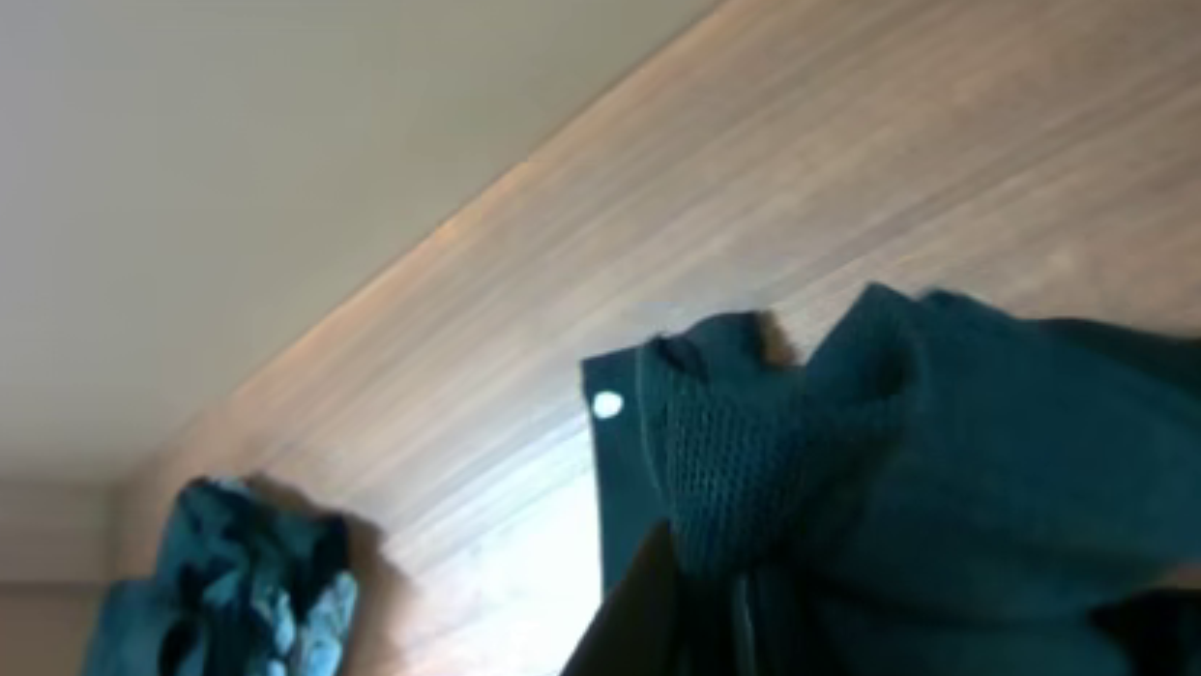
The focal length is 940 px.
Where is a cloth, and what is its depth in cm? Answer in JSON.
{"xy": [221, 636], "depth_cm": 68.6}
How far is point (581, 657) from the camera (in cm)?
6.4
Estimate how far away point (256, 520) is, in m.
0.788
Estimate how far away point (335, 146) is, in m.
0.701
